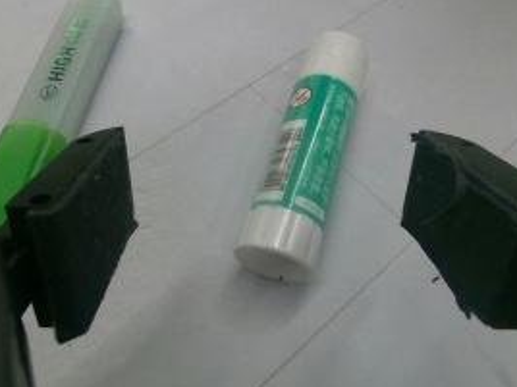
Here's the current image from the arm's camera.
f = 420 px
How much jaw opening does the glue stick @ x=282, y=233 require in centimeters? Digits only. 2.1
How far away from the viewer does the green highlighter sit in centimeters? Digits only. 15.0
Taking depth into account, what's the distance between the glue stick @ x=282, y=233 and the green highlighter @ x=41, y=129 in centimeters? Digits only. 9.6
